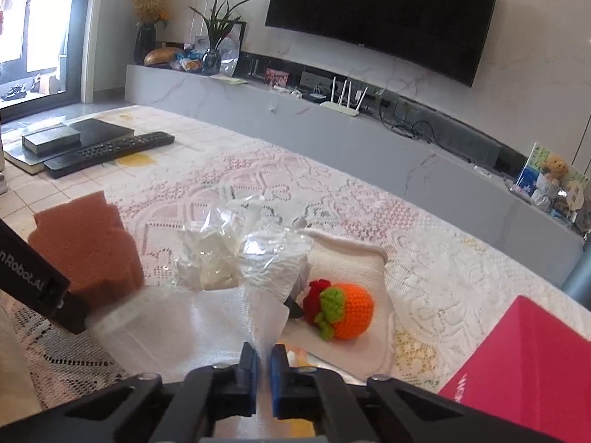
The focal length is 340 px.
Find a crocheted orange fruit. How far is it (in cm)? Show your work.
Location: (342, 308)
Endpoints: (303, 306), (372, 316)
Size in pixels = sqrt((372 - 303)^2 + (316 - 306)^2) = 70 px
Physical size: about 5.2 cm
Distance from the camera = focal length * physical size / size in pixels = 340 * 5.2 / 70 = 25.3 cm
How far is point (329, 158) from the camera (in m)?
1.705
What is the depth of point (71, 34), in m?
1.777
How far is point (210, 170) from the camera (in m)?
0.455
